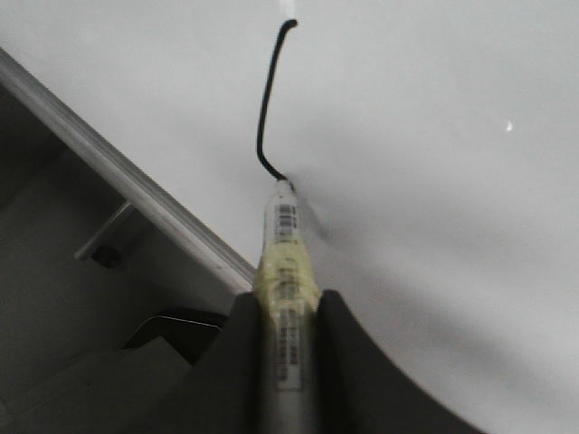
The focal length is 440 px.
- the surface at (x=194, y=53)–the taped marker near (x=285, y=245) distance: 10.3 cm
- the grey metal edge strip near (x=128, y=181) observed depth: 23.0 cm
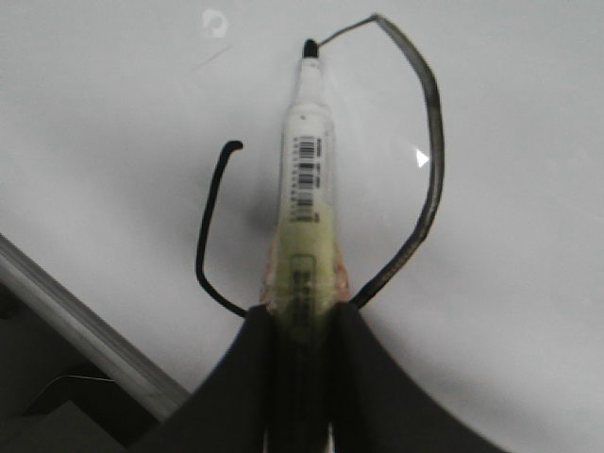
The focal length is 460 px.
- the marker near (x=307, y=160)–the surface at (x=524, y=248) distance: 6.8 cm
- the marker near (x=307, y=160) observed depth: 12.2 cm
